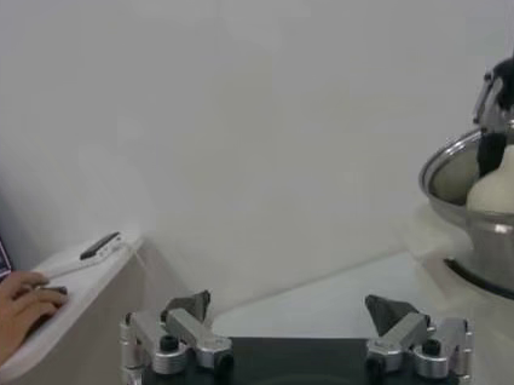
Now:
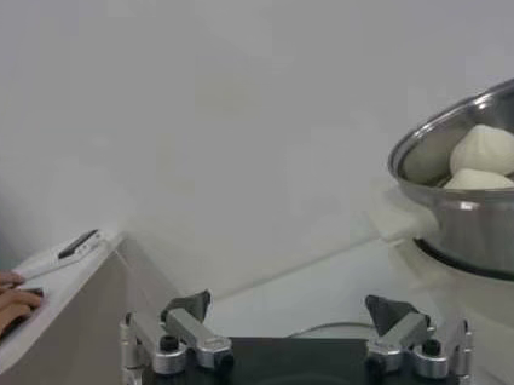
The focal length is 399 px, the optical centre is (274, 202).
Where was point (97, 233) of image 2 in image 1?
[118, 235]
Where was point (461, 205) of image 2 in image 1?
[496, 227]
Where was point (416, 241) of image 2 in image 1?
[448, 262]
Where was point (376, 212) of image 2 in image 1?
[407, 230]
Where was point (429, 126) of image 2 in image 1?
[461, 144]
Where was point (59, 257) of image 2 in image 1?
[81, 258]
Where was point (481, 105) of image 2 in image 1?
out of view
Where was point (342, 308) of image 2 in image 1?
[362, 321]
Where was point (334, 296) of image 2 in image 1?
[353, 310]
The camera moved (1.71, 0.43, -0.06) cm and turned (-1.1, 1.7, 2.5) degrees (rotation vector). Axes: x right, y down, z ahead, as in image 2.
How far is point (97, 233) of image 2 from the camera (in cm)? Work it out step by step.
In image 1: (118, 235)
Lens distortion: small
With the camera's turn undone = (118, 235) rotated by (1.1, -1.7, -2.5) degrees = (106, 235)
Parallax in x = 106 - 97 = 9 px, too small to triangulate
Depth ≈ 70.4 cm
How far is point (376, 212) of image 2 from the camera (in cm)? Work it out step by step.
In image 1: (407, 230)
Lens distortion: small
With the camera's turn undone = (407, 230) rotated by (1.1, -1.7, -2.5) degrees = (395, 217)
Parallax in x = 395 - 376 = 19 px
Pixels from centre = 395 - 274 = 121 px
Depth = (focal length · move right - pixels from centre · move ahead) / parallax = (399 · 1.71 - 121 · (-0.06)) / 19 = (682.29 - (-7.26)) / 19 = 689.55 / 19 = 36.3 cm
